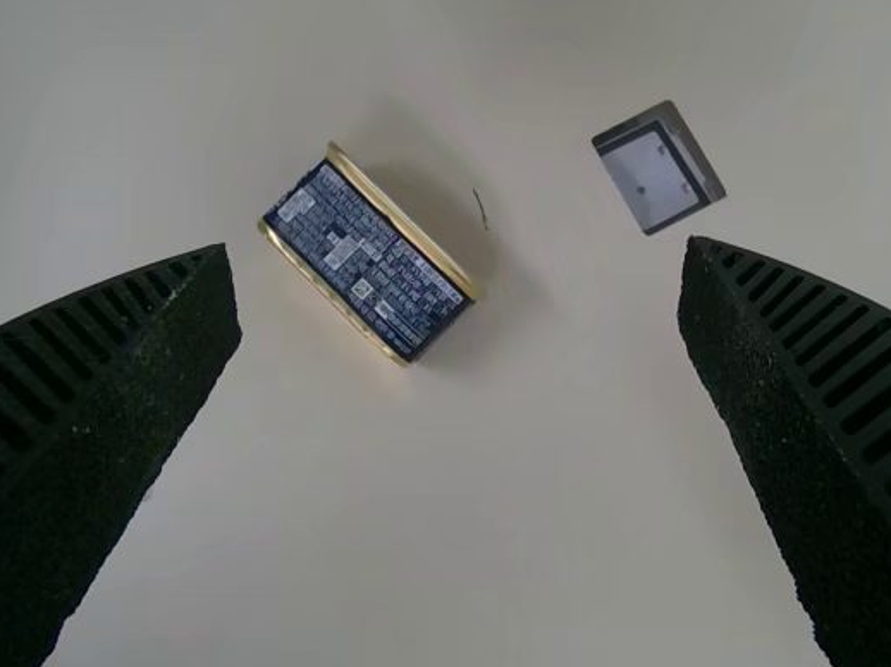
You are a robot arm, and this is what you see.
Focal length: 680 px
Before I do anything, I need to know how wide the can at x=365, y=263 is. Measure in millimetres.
49 millimetres
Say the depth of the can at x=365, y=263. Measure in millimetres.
291 millimetres
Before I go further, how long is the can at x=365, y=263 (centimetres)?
9.1 centimetres
